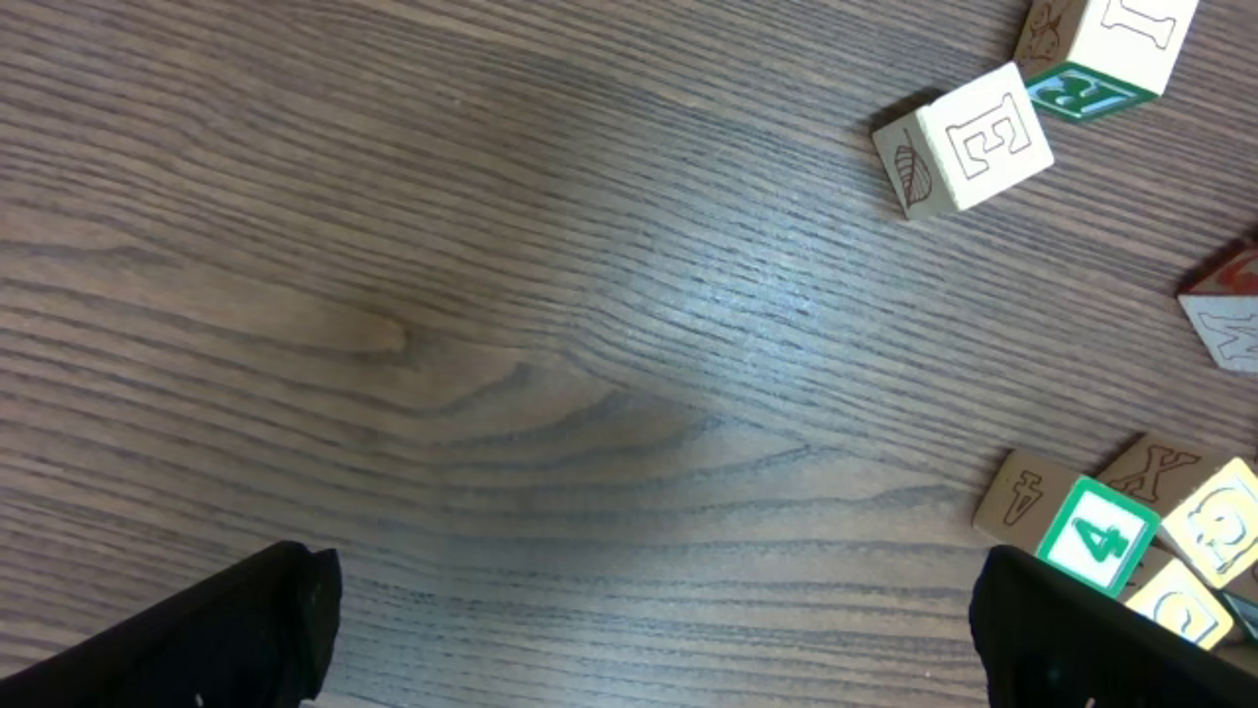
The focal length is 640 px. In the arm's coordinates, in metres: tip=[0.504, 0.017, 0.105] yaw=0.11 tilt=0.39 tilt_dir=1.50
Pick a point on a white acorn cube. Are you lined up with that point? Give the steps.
White acorn cube: at (964, 148)
Spot straight below the gripper: (602, 437)
Offset right in the picture: about 0.096 m
Offset up in the picture: about 0.086 m
Picture right, in the arm's axes = (cos(yaw), sin(yaw)) = (cos(0.11), sin(0.11)) = (0.994, 0.110)
Picture up, in the arm's axes = (-sin(yaw), cos(yaw)) = (-0.110, 0.994)
Move = offset right * picture right + offset up * picture up = 0.096 * (0.994, 0.110) + 0.086 * (-0.110, 0.994) = (0.086, 0.096) m
Goal = tip + move = (0.504, 0.017) + (0.086, 0.096) = (0.590, 0.113) m
Length of the move = sqrt(0.086^2 + 0.096^2) = 0.129 m
Lined up (within 0.02 m)? 0.129 >= 0.02, so no
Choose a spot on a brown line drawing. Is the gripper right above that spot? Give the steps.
Brown line drawing: at (1029, 492)
Spot straight below the gripper: (602, 437)
Offset right in the picture: about 0.132 m
Offset up in the picture: about -0.015 m
Picture right, in the arm's axes = (cos(yaw), sin(yaw)) = (cos(0.11), sin(0.11)) = (0.994, 0.110)
Picture up, in the arm's axes = (-sin(yaw), cos(yaw)) = (-0.110, 0.994)
Move = offset right * picture right + offset up * picture up = 0.132 * (0.994, 0.110) + (-0.015) * (-0.110, 0.994) = (0.133, 0.000) m
Goal = tip + move = (0.504, 0.017) + (0.133, 0.000) = (0.637, 0.017) m
Length of the move = sqrt(0.133^2 + 0.000^2) = 0.133 m
Lined up (within 0.02 m)? 0.133 >= 0.02, so no
